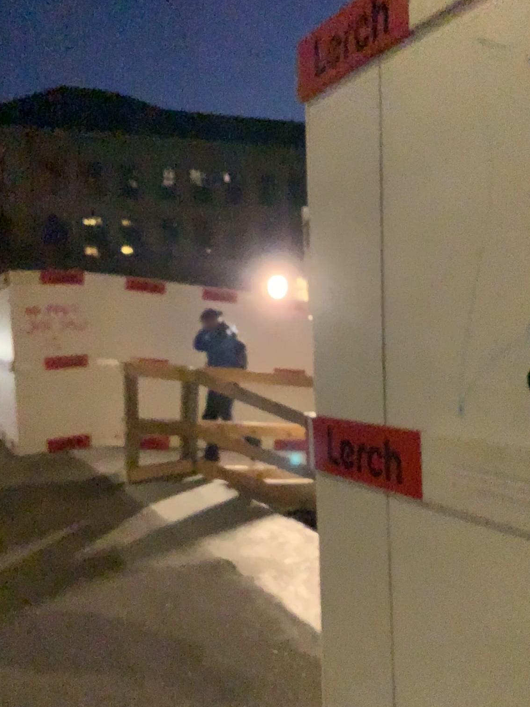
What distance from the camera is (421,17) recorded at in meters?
0.92

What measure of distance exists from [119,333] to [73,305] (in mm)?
68

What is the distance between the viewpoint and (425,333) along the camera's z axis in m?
1.02

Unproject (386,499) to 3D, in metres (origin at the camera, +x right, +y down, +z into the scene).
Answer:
(0.17, 0.20, 1.05)

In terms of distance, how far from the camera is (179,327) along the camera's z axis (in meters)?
1.03

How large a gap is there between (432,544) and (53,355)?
0.56 m

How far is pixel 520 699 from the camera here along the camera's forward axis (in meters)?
0.93

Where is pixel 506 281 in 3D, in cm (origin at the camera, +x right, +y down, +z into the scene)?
(32, -10, 101)

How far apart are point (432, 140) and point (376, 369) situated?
0.31 metres

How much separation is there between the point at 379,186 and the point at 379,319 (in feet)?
0.58

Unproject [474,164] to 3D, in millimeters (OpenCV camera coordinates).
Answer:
(267, -240, 960)

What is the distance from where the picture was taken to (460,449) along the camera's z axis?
102 centimetres

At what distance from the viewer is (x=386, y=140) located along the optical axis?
0.97 m

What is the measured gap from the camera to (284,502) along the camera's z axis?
3.36 ft

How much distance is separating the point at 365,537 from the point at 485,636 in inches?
8.9

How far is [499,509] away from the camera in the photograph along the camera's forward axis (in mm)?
1012

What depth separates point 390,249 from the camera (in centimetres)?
101
